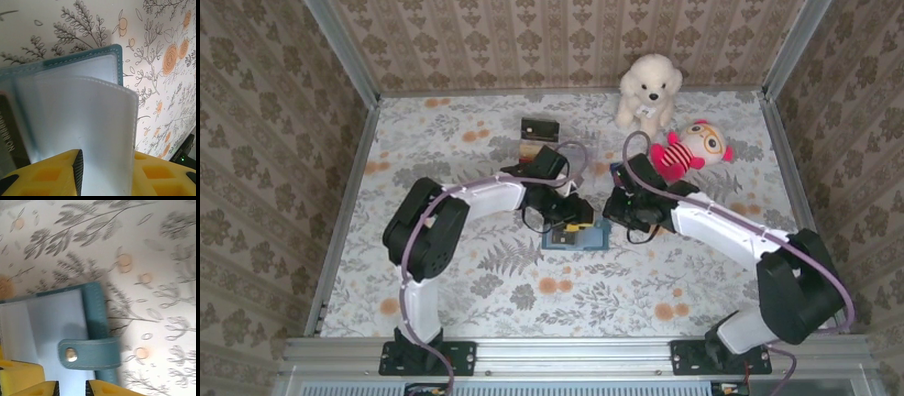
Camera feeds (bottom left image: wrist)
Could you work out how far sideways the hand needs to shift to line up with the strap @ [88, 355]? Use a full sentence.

The left-right offset of the strap @ [88, 355] with respect to the end effector is 1.1 cm right.

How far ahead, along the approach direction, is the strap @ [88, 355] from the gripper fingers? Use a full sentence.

Ignoring sideways offset, the strap @ [88, 355] is ahead of the fingertips along the tool axis by 5.0 cm.

